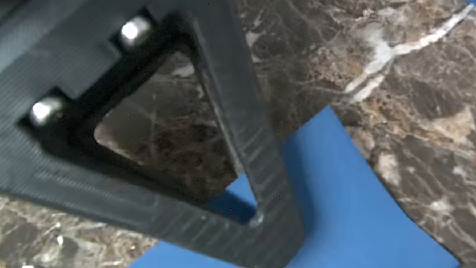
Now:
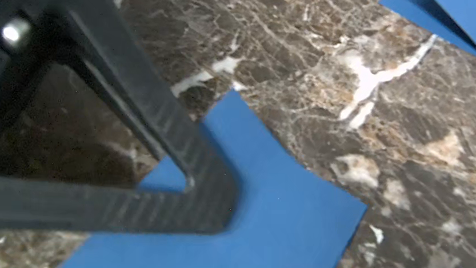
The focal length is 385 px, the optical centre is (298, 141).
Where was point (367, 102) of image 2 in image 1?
[377, 75]
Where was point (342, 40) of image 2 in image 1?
[365, 13]
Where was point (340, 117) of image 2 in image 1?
[346, 90]
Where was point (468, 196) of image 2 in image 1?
[470, 177]
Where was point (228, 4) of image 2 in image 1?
out of view
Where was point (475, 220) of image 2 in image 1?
[471, 202]
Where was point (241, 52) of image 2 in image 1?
[262, 27]
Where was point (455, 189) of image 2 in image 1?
[456, 168]
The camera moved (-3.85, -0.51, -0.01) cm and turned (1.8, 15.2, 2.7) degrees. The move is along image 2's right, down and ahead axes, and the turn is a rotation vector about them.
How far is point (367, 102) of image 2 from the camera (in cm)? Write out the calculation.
In image 1: (377, 75)
Lens distortion: small
With the camera's turn undone = (377, 75) rotated by (-1.8, -15.2, -2.7) degrees = (271, 87)
Parallax in x = 271 - 367 = -96 px
Pixels from centre = 271 - 298 = -27 px
Depth = (focal length * move right - pixels from centre * move ahead) / parallax = (385 * (-3.85) - (-27) * (-0.01)) / (-96) = (-1482.25 - 0.27) / (-96) = -1482.52 / (-96) = 15.4 cm
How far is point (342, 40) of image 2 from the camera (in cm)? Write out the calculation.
In image 1: (365, 13)
Lens distortion: small, but non-square pixels can throw off triangulation
Estimated depth ~ 17.3 cm
